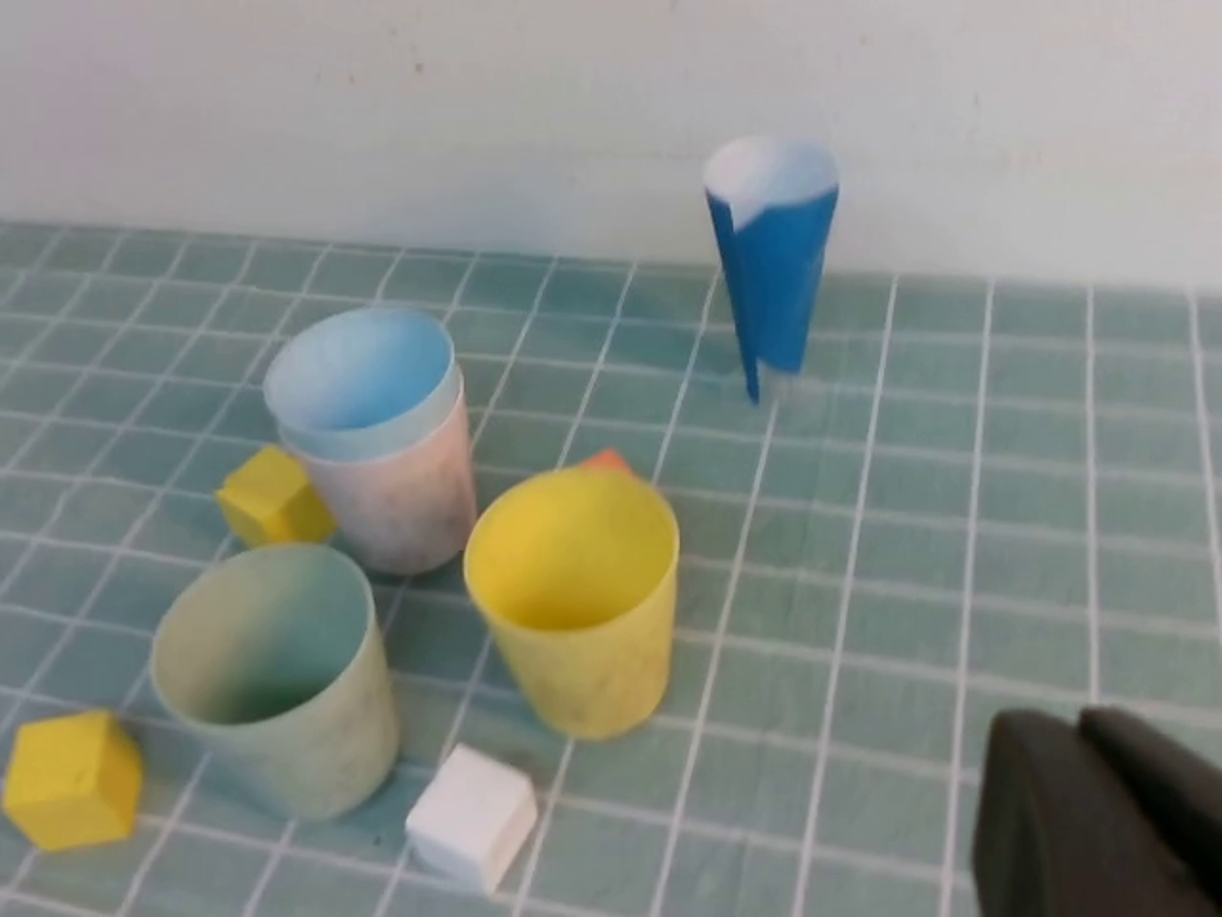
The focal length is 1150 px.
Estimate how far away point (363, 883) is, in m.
0.439
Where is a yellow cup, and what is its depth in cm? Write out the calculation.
Location: (575, 604)
Endpoints: (533, 476), (652, 716)
Span in pixels = √((652 - 533)² + (716 - 476)²) = 268 px
Actual span ≈ 11.0 cm
Depth = focal length × actual span / span in pixels = 1150 × 11.0 / 268 = 47.2 cm
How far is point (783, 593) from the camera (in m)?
0.513
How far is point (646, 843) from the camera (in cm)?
43.8
